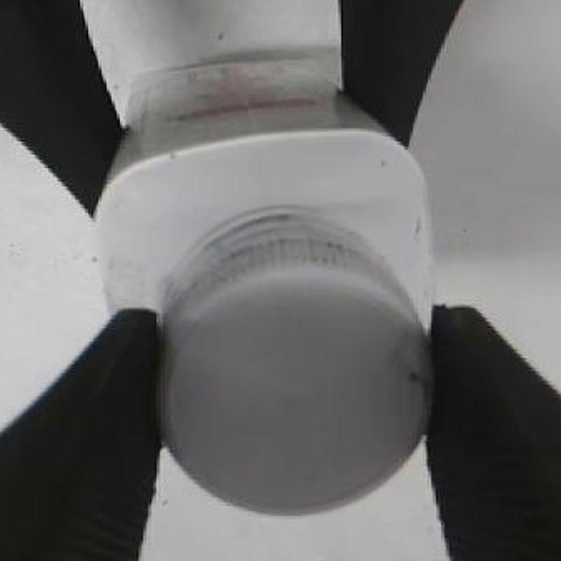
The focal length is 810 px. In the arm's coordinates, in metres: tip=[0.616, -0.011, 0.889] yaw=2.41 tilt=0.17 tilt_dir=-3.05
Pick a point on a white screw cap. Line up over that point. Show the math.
White screw cap: at (288, 405)
Where the gripper would land: (297, 370)
Offset right in the image: about -0.002 m
Offset up in the image: about -0.001 m
Image right, in the arm's axes = (cos(yaw), sin(yaw)) = (cos(2.41), sin(2.41)) = (-0.744, 0.668)
Image up, in the arm's axes = (-sin(yaw), cos(yaw)) = (-0.668, -0.744)
Move = offset right * image right + offset up * image up = -0.002 * (-0.744, 0.668) + (-0.001) * (-0.668, -0.744) = (0.002, -0.001) m
New position = tip + move = (0.616, -0.011) + (0.002, -0.001) = (0.618, -0.012) m
Length of the move = sqrt(0.002^2 + (-0.001)^2) = 0.002 m
Lined up before the move (within 0.02 m)? 0.002 < 0.02, so yes
